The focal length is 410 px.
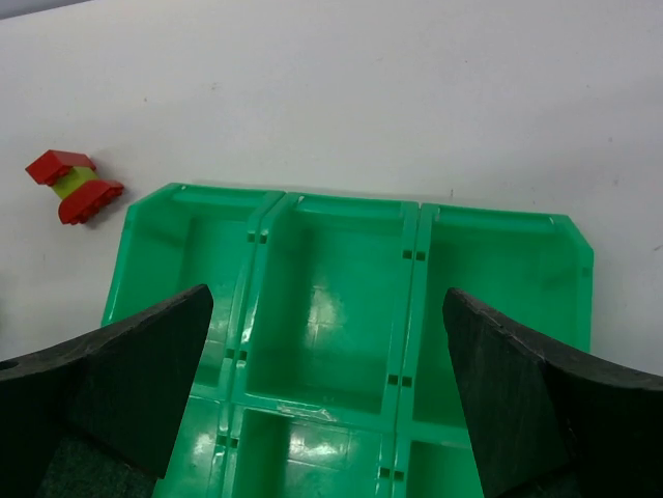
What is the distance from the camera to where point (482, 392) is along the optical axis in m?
0.109

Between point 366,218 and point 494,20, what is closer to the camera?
point 366,218

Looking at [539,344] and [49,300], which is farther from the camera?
[49,300]

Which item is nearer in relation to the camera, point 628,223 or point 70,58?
point 628,223

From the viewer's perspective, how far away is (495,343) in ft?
0.324

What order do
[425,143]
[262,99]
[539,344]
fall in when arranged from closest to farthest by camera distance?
[539,344] → [425,143] → [262,99]

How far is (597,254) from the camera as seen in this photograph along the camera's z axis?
1.148 ft

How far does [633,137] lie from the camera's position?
36.1cm

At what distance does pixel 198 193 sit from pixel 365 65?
8.33 inches

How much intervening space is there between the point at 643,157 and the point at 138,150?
50.0 centimetres

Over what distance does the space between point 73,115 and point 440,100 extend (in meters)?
0.414

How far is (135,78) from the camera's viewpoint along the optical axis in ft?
1.506

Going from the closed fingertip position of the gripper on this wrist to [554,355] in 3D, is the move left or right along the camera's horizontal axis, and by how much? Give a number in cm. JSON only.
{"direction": "right", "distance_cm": 5.1}

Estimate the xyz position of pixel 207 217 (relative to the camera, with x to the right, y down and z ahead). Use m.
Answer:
(-0.131, -0.030, 0.402)

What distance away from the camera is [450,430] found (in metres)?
0.269

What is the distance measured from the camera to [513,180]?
1.220ft

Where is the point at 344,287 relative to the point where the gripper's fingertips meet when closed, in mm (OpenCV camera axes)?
(10, 19, 227)

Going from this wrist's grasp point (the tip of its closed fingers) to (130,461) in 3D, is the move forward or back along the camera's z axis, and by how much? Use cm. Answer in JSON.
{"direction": "back", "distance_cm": 5.4}

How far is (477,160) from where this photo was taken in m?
0.380

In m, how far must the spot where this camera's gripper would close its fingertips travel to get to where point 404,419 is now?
0.165

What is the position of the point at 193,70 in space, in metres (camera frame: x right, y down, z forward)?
(-0.163, -0.197, 0.448)

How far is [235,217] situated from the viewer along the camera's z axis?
0.392 metres

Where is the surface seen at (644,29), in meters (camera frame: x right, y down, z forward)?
(0.285, -0.203, 0.375)

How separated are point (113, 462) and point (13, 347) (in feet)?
1.494

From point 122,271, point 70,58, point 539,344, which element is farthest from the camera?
point 70,58

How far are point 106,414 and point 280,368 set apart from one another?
0.915 feet

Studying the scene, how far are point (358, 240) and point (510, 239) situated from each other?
5.16 inches
